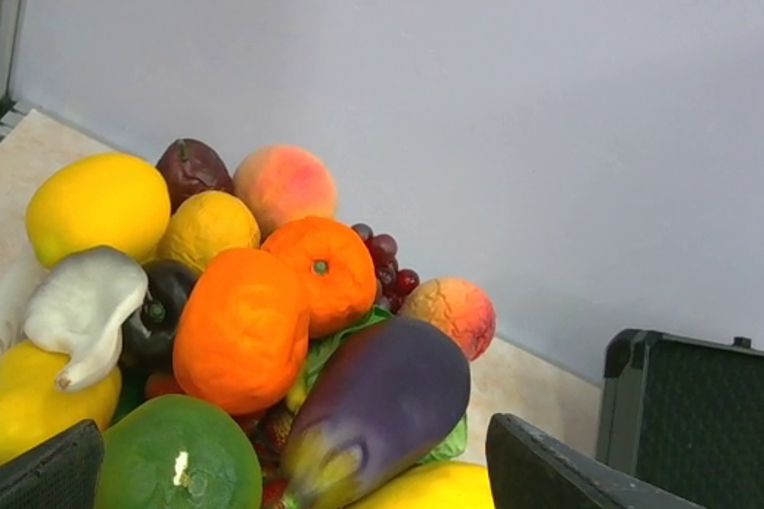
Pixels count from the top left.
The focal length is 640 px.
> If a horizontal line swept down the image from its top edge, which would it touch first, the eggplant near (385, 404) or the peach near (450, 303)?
the peach
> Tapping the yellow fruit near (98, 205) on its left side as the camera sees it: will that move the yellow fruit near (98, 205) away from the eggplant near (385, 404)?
no
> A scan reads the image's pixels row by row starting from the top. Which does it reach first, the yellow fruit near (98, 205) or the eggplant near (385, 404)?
the yellow fruit
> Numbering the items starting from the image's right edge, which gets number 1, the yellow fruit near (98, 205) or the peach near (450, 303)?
the peach
